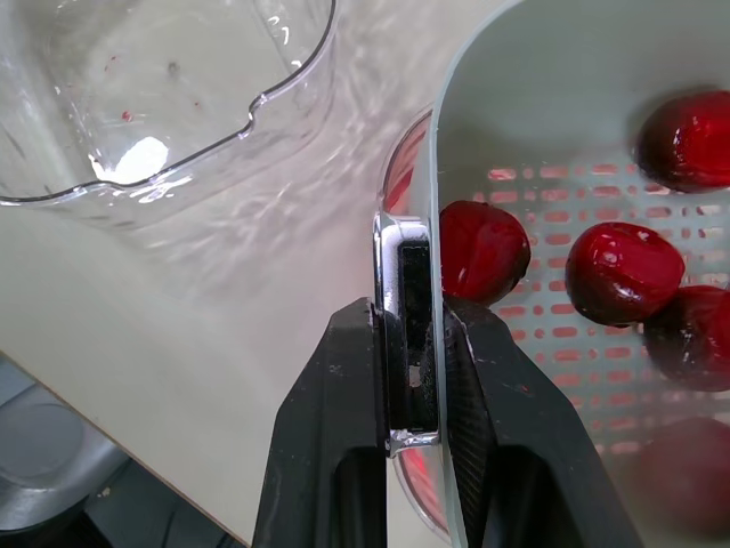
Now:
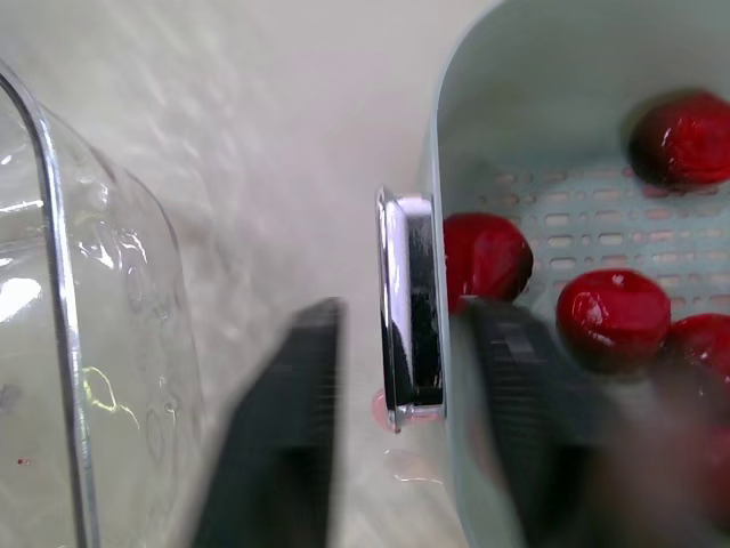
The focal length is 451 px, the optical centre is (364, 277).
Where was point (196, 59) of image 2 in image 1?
out of view
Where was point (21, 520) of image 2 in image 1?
[208, 133]
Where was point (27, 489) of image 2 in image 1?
[206, 115]
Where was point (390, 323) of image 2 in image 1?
moved
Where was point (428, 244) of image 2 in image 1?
moved
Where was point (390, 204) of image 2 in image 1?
moved
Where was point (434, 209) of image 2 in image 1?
moved
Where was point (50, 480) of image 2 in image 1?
[219, 106]
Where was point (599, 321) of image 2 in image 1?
moved
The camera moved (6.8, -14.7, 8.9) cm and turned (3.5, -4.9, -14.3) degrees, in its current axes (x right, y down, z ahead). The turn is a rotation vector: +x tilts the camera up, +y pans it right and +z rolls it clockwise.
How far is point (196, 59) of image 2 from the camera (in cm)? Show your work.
Match in image 1: out of view, so can't triangulate
Depth by eye ≈ 16.1 cm
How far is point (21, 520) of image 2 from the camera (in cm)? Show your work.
Match in image 1: (208, 133)
Lens distortion: small
With the camera's turn undone = (208, 133) rotated by (-3.5, 4.9, 14.3) degrees = (287, 138)
Parallax in y = 138 - 520 = -382 px
Pixels from centre = 138 - 277 = -139 px
Depth = (focal length · move down - pixels from centre · move ahead) / parallax = (451 · (-14.7) - (-139) · 8.9) / (-382) = (-6629.7 - (-1237.1)) / (-382) = -5392.6 / (-382) = 14.1 cm
